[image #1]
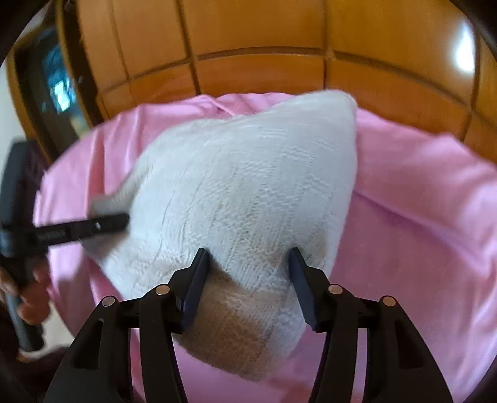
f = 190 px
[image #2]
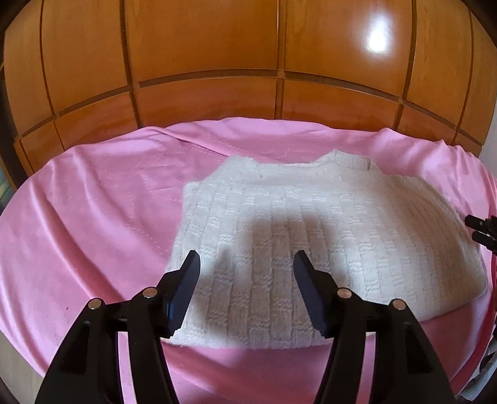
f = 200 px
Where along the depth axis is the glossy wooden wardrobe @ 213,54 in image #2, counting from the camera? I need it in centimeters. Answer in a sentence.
It's roughly 36.9 centimeters from the lens.
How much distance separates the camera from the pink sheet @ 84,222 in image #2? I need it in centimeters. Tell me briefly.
Close to 23.8 centimeters.
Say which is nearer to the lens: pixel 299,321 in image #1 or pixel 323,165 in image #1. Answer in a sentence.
Pretty sure it's pixel 299,321 in image #1.
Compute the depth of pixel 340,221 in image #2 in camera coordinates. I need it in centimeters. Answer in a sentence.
I'd say 19.3 centimeters.
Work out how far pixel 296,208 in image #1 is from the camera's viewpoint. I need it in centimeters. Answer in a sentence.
The depth is 11.2 centimeters.
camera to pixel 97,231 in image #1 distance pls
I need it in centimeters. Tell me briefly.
Somewhere near 14.2 centimeters.
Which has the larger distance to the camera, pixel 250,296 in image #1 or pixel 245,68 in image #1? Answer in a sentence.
Pixel 245,68 in image #1 is further.
